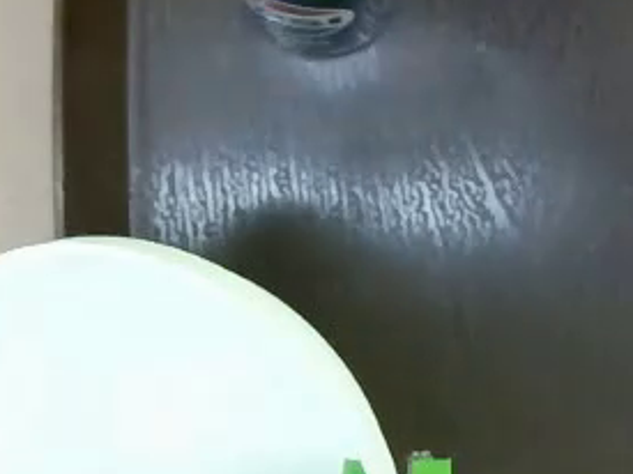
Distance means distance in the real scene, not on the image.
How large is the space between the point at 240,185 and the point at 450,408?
107 mm

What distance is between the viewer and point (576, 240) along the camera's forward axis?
282 mm

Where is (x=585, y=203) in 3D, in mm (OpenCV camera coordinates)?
(93, -12, 281)

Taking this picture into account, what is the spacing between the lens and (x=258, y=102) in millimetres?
283

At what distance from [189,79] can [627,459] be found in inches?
8.26

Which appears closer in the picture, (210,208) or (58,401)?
(58,401)

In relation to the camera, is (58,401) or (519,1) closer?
(58,401)

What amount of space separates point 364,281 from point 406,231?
0.023 m

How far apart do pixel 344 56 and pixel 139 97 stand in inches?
2.85

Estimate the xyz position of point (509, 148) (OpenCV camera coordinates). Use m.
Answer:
(0.066, -0.031, 0.280)

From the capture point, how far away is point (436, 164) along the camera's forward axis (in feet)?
0.925

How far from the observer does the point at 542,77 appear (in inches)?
10.93

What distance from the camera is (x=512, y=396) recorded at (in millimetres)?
288

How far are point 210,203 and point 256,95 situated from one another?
40 mm

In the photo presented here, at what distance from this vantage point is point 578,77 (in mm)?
277

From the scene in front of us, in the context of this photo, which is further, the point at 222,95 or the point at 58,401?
the point at 222,95

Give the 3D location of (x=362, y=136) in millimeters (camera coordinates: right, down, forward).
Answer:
(15, -34, 283)

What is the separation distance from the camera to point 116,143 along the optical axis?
283mm

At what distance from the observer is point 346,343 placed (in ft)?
0.951

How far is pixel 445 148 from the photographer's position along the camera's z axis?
28.1 cm

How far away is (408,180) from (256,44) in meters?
0.070
